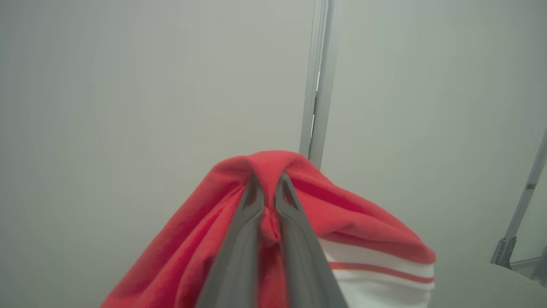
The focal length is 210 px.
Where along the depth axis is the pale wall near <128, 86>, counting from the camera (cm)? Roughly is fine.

around 45 centimetres

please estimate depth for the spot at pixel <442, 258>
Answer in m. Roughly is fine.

around 0.84 metres

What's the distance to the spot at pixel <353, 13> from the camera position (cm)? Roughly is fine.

around 52 centimetres

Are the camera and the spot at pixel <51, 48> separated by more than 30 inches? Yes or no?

no

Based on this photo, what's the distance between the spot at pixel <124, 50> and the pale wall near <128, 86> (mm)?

around 74 millimetres

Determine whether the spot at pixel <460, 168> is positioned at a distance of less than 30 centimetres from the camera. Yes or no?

no

